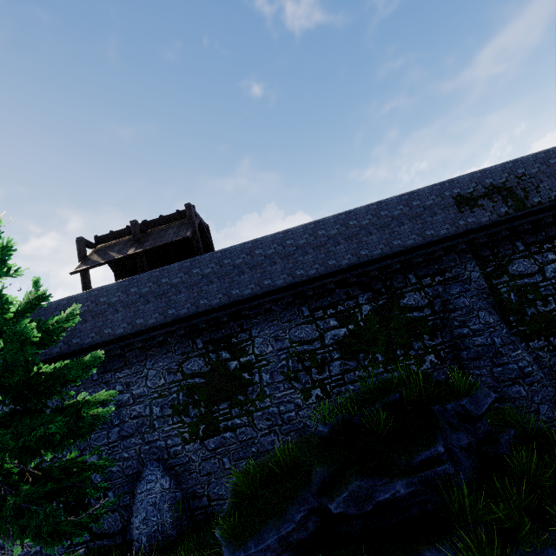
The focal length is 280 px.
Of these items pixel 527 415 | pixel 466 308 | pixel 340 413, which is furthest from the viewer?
pixel 466 308

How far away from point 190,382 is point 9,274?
7.87m

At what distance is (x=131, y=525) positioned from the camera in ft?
36.9

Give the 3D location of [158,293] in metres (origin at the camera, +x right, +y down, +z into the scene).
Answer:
(-5.46, 0.69, 12.70)

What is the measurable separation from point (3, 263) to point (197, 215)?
9905 mm

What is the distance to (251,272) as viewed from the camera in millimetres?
12578

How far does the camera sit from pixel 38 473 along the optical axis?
18.7 ft

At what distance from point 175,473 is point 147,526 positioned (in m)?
1.75

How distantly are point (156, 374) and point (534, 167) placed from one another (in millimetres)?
19444

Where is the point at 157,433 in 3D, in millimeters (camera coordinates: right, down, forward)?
(-5157, 6646, 11914)

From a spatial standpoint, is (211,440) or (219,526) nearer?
(219,526)

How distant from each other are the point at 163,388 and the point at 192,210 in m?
8.70

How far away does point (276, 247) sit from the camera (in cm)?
1273

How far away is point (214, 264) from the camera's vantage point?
504 inches

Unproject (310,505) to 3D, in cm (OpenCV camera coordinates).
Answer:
(71, 493, 603)

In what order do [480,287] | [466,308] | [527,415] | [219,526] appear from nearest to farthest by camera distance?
[219,526] → [527,415] → [466,308] → [480,287]

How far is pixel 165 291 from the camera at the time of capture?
12.7 metres

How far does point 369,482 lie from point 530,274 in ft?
38.9

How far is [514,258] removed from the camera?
12305 mm

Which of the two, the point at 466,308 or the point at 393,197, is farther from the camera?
the point at 393,197

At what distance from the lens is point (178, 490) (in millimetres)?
11289

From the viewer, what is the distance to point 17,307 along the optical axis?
252 inches

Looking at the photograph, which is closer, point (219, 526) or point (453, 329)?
point (219, 526)
